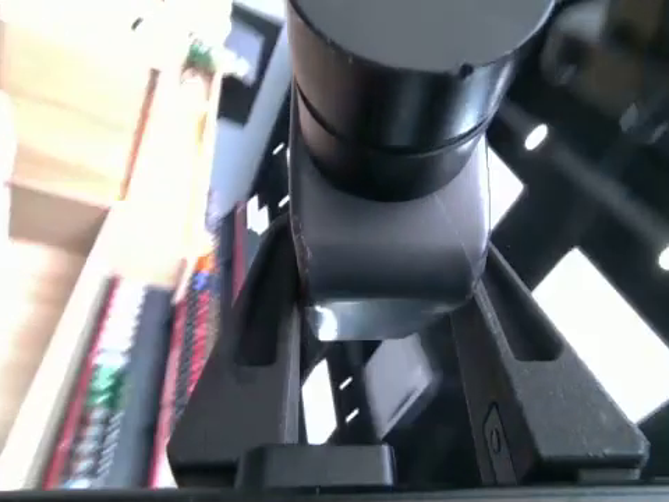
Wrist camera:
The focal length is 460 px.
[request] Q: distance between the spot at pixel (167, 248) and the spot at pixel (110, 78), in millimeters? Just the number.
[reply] 408
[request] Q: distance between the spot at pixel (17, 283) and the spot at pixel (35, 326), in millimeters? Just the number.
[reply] 123
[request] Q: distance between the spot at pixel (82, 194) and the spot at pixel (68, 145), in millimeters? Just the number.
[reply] 112
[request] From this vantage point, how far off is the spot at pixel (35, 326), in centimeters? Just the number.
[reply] 85.2
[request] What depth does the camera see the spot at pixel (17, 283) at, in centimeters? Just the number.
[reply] 90.9
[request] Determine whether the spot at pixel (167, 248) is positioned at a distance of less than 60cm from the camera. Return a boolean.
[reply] false
